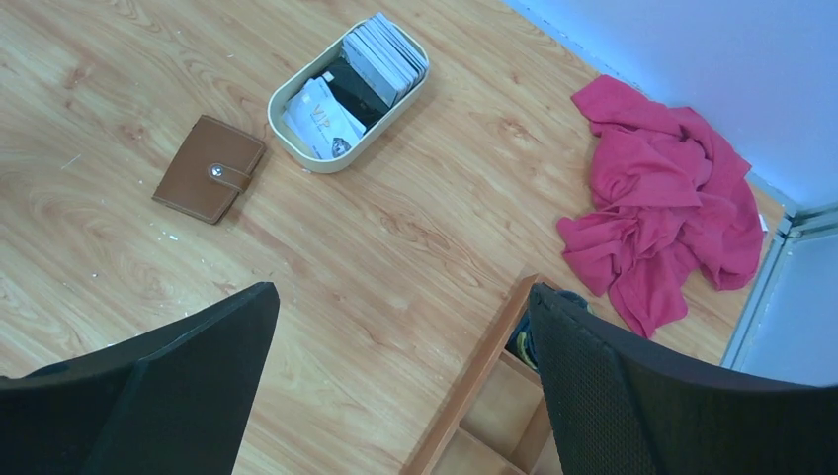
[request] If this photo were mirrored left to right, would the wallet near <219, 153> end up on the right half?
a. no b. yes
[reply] b
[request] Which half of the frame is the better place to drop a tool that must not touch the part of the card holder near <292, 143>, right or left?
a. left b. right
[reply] b
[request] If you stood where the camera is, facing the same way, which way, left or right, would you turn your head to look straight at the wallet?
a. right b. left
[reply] b
